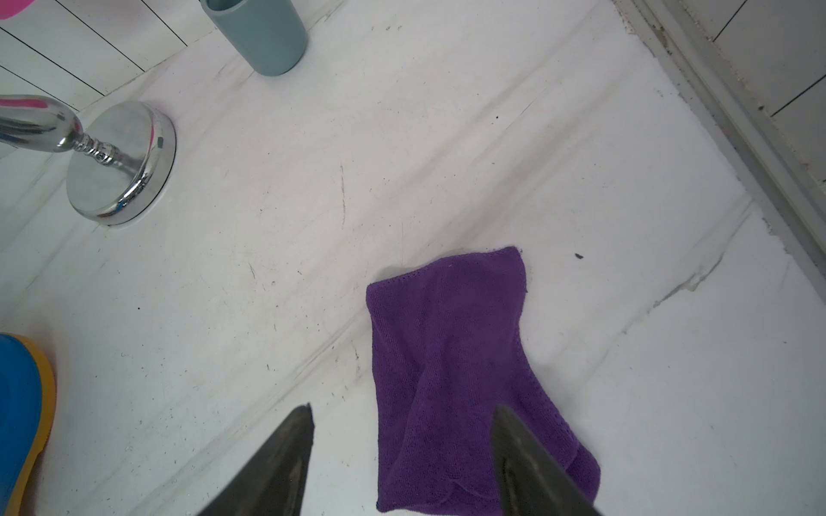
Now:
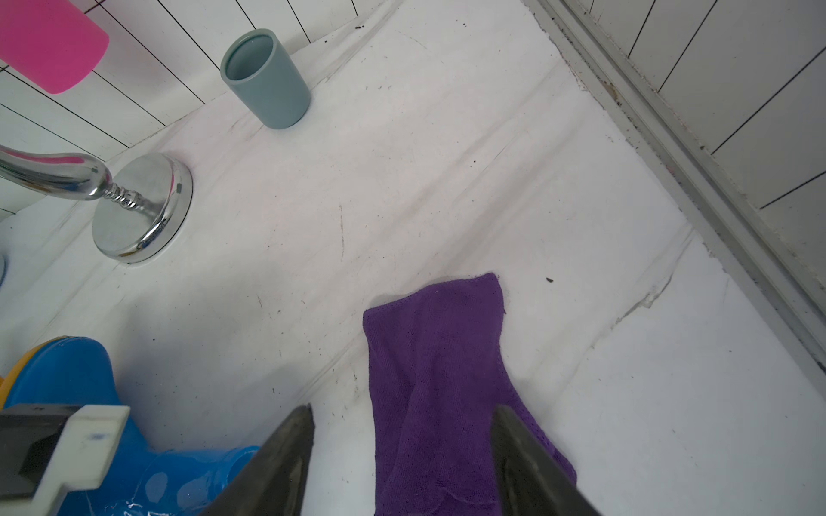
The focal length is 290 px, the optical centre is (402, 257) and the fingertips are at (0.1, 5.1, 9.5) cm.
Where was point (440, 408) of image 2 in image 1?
[451, 395]
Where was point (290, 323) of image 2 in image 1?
[286, 295]
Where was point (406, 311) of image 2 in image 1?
[415, 286]
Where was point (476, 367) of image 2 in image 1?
[493, 351]
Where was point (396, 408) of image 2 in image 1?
[401, 392]
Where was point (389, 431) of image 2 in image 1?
[394, 416]
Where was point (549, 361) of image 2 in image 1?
[574, 347]
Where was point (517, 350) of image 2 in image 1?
[539, 333]
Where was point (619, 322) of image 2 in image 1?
[657, 306]
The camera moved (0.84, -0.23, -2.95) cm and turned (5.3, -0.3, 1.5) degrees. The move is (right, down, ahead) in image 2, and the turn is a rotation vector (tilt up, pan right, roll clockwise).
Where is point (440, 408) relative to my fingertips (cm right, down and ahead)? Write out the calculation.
In image 1: (451, 395)
Lens distortion: small
Corrected for the turn = (451, 395) rotated by (-5.3, 0.3, -1.5) degrees = (459, 428)
Parallax in y = 428 − 408 = 20 px
Pixels from centre = 428 − 257 = 171 px
Depth = (focal length × move down − pixels from centre × move ahead) / parallax = (290 × (-0.23) − 171 × (-2.95)) / 20 = (-66.7 − (-504.45)) / 20 = 437.75 / 20 = 21.9 cm
Right of the camera ≈ 2.8 cm
Down from the camera ≈ 10.7 cm
Offset = (right, down, depth) − fingertips = (2.8, 10.7, 21.9) − (0.1, 5.1, 9.5) = (2.7, 5.6, 12.4) cm
Between the fingers? no
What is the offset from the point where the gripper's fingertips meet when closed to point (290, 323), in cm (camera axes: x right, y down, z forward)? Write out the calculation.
In image 1: (286, 295)
Lens distortion: small
Corrected for the turn = (286, 295) rotated by (-5.3, 0.3, -1.5) degrees = (287, 326)
Parallax in x = 287 − 290 = -3 px, too small to triangulate
Estimated depth ≈ 29.1 cm
Right of the camera ≈ -11.3 cm
Down from the camera ≈ 6.2 cm
Offset = (right, down, depth) − fingertips = (-11.3, 6.2, 29.1) − (0.1, 5.1, 9.5) = (-11.4, 1.1, 19.6) cm
Between the fingers? no
